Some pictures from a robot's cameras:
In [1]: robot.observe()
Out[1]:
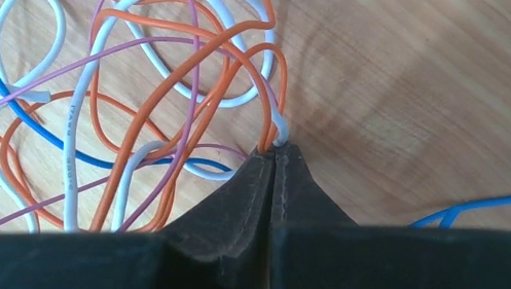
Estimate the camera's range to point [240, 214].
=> around 3.5 inches
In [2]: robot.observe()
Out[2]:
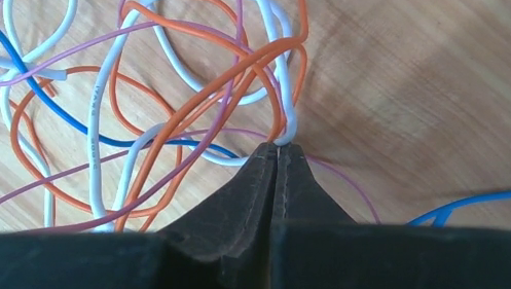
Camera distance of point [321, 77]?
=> around 5.4 inches
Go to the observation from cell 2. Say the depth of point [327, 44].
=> around 5.1 inches
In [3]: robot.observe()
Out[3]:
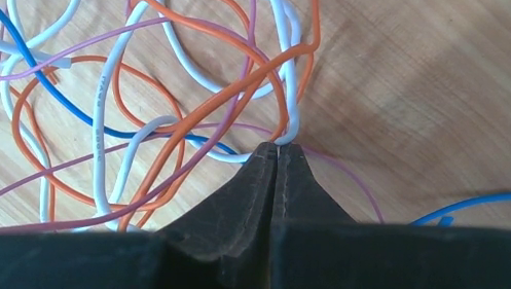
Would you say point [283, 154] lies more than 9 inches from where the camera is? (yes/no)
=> no
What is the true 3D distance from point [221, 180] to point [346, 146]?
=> around 2.2 inches
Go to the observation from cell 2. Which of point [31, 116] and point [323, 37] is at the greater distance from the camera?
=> point [31, 116]
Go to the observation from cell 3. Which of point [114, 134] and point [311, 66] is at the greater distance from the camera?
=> point [114, 134]
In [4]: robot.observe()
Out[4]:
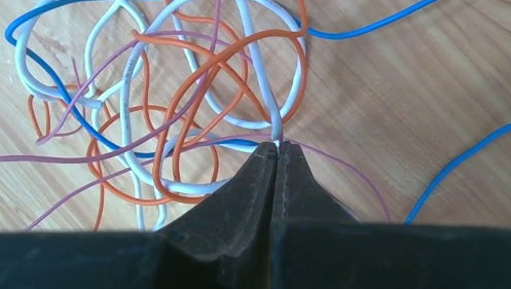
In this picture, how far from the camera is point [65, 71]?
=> around 8.7 inches
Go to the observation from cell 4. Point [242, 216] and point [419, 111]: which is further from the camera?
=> point [419, 111]
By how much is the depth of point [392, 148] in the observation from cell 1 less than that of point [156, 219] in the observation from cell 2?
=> 2.5 inches
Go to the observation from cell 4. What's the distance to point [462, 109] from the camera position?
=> around 5.4 inches
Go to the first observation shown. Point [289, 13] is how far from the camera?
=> around 5.1 inches
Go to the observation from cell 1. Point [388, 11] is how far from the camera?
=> around 4.7 inches
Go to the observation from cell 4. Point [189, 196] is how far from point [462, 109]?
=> around 4.5 inches
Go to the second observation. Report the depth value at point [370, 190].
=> around 5.9 inches
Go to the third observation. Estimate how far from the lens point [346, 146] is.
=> around 5.7 inches
